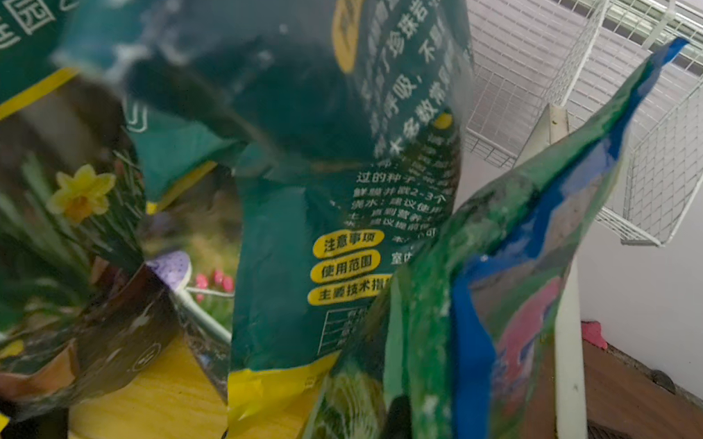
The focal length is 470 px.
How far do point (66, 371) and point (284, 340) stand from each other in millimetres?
87

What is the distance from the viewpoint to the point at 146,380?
0.965 feet

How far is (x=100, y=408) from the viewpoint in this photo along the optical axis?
0.28 metres

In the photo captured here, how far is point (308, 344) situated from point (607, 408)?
1.670 feet

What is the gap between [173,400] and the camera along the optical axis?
11.44 inches

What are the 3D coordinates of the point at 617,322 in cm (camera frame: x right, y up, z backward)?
(35.8, -12.8, -60.1)

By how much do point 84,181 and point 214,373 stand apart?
98 millimetres

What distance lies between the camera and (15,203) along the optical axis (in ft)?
0.56

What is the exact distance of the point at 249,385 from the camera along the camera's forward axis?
0.768 ft

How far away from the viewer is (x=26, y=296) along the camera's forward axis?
0.18 meters

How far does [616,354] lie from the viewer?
630mm

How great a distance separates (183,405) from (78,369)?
0.08 m

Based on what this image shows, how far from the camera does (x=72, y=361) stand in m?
0.21

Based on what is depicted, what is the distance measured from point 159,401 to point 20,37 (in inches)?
7.72

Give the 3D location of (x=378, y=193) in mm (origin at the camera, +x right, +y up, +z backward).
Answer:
(11, 10, -173)

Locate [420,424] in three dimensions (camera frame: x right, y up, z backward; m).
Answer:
(0.011, -0.028, -0.071)

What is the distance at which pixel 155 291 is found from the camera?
0.24 metres
